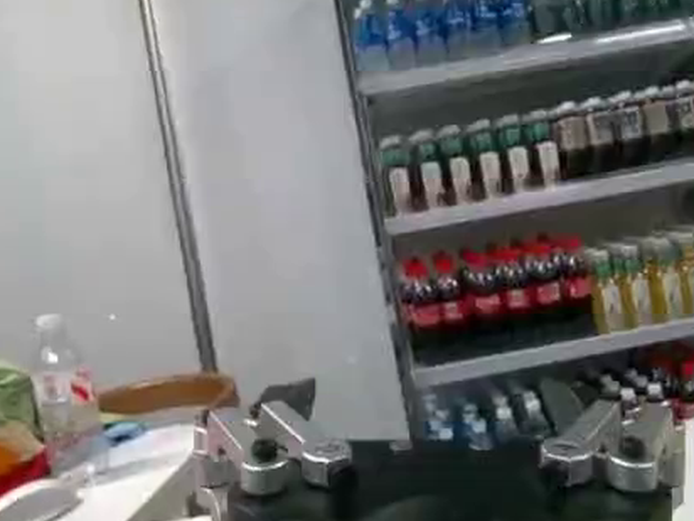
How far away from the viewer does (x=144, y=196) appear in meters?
1.899

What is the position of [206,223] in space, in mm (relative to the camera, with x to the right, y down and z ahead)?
(-458, -123, 1883)

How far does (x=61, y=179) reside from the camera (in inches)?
75.70

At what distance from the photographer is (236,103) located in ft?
6.132

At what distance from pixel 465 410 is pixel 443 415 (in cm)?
5.6

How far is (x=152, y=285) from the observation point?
1.897 meters

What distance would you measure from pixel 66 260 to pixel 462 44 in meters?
1.445

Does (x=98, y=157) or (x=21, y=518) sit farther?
(x=98, y=157)

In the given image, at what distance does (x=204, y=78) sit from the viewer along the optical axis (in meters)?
1.879

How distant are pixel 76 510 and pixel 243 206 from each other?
50.54 inches

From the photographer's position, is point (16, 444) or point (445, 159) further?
point (445, 159)

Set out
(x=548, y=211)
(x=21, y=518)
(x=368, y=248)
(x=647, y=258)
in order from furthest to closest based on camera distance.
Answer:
1. (x=368, y=248)
2. (x=548, y=211)
3. (x=647, y=258)
4. (x=21, y=518)

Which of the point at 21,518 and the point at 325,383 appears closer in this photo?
the point at 21,518

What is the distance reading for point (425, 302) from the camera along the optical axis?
50.48 inches

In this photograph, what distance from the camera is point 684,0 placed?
1266mm

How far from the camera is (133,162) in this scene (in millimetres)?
1902

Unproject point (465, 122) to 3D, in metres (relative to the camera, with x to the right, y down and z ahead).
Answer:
(0.334, -0.386, 1.524)

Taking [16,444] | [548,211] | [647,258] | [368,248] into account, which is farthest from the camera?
[368,248]

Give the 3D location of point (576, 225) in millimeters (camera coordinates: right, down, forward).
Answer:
(677, -104, 1577)

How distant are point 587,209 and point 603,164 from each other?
1.021 ft

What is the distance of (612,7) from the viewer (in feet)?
4.233

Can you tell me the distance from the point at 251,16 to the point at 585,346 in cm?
146.6

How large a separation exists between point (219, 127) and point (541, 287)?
1.179 meters
